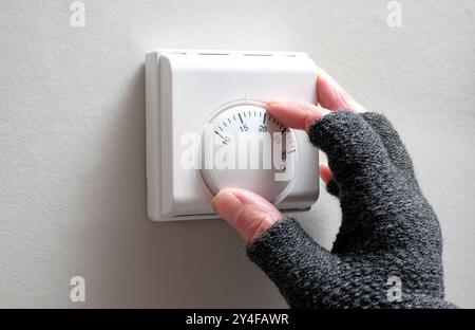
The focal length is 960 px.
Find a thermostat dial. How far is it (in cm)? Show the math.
Position in the image: (248, 151)
Opposite edges: (208, 121), (291, 185)
Size in the image = sqrt((291 - 208)**2 + (185 - 121)**2) = 105 px
Real size ~ 5.2 cm
Distance from the camera = focal length * real size / size in the image = 960 * 5.2 / 105 = 47.5 cm
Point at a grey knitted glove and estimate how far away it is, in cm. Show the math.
Position in the image: (365, 227)
Opposite edges: (348, 306), (378, 115)
Size in the image = sqrt((378 - 348)**2 + (306 - 115)**2) = 193 px
Real size ~ 9.2 cm
Distance from the camera = focal length * real size / size in the image = 960 * 9.2 / 193 = 45.8 cm
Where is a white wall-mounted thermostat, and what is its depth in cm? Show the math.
Position in the image: (226, 130)
Opposite edges: (148, 145), (315, 101)
Size in the image = sqrt((315 - 148)**2 + (145 - 101)**2) = 173 px
Real size ~ 8.6 cm
Distance from the camera = focal length * real size / size in the image = 960 * 8.6 / 173 = 47.7 cm
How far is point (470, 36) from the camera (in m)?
0.554
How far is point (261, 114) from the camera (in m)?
0.478
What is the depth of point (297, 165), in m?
0.491
